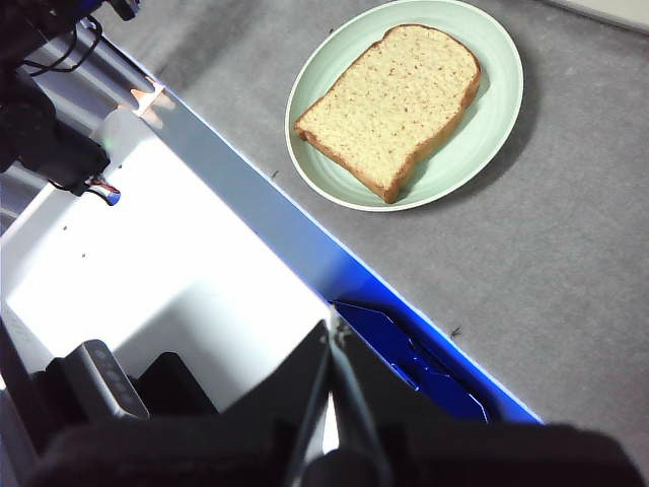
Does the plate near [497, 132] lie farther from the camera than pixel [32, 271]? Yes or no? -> no
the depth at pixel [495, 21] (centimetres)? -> roughly 36.8 centimetres
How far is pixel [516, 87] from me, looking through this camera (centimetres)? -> roughly 34.8 centimetres
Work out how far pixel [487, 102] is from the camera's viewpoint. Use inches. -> roughly 14.7 inches
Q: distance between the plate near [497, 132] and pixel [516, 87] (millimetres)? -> roughly 35 millimetres
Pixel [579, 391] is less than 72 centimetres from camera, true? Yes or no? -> yes
